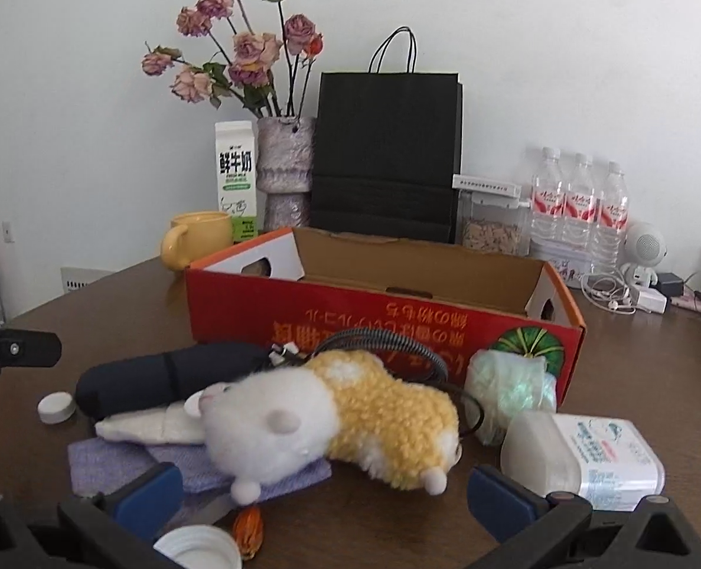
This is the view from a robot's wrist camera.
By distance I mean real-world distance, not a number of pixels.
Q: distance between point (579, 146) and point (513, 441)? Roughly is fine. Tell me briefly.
Somewhere around 67cm.
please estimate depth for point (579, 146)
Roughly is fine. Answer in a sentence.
That's 70cm.
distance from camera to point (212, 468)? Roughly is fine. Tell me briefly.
Looks like 20cm.
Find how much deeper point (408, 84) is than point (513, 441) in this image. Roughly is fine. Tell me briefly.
About 46cm.
